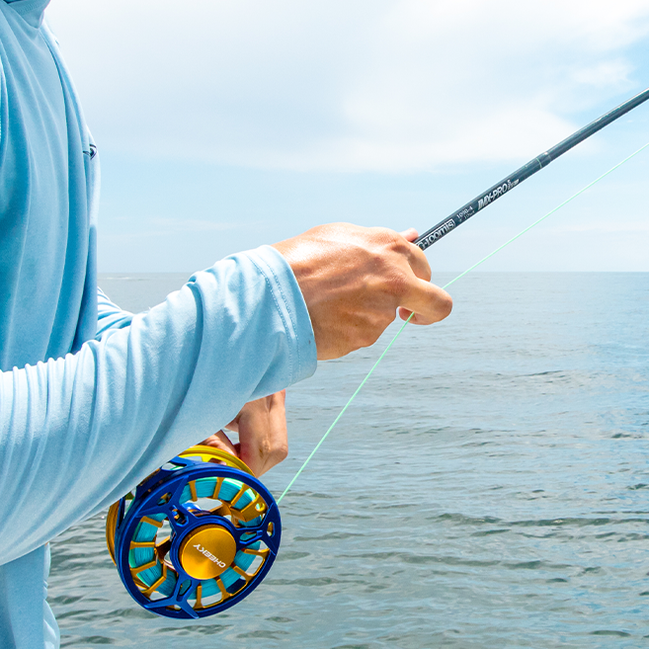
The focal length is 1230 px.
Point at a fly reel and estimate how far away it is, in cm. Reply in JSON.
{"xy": [195, 534], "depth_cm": 76.9}
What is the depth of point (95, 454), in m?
0.51
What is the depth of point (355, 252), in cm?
56.5
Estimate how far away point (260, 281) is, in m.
0.54
